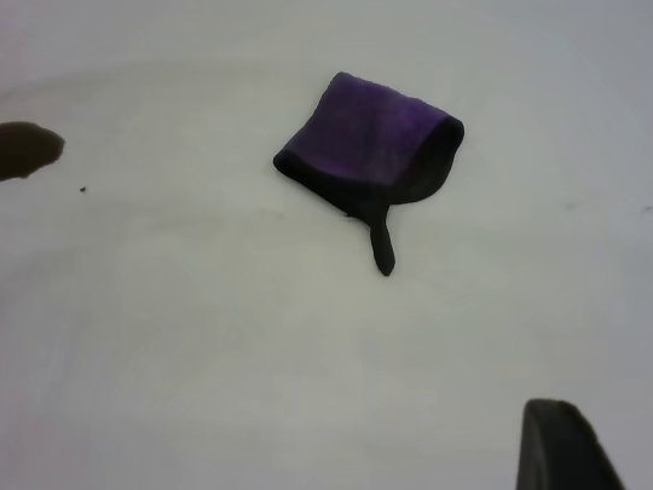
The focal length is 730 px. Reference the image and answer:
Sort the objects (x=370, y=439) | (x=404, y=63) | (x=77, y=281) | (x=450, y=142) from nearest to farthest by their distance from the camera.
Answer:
(x=370, y=439)
(x=77, y=281)
(x=450, y=142)
(x=404, y=63)

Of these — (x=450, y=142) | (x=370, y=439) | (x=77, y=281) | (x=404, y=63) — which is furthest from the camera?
(x=404, y=63)

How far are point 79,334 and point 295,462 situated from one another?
0.563 feet

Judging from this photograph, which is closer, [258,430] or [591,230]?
[258,430]

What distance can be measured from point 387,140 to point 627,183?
190 millimetres

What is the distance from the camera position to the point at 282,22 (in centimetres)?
65.7

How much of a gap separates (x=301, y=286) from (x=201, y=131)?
162 millimetres

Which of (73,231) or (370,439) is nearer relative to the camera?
(370,439)

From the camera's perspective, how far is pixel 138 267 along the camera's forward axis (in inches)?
20.84

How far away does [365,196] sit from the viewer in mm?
551

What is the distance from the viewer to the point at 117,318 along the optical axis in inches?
20.06

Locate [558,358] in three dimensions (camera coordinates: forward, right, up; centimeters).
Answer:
(50.4, 15.8, -7.8)

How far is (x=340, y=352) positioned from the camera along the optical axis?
501mm

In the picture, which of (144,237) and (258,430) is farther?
(144,237)

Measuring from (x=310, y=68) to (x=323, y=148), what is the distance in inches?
3.72

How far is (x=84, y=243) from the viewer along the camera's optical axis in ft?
1.767

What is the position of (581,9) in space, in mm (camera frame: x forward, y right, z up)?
(676, 232, 215)

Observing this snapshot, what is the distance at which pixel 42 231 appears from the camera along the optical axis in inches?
21.35

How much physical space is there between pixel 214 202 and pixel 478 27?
293mm

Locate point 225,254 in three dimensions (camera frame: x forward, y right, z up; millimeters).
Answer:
(537, -74, -7)

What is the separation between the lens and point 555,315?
0.521 meters

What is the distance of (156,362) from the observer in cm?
49.4

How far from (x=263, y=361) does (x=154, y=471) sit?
9.7 centimetres
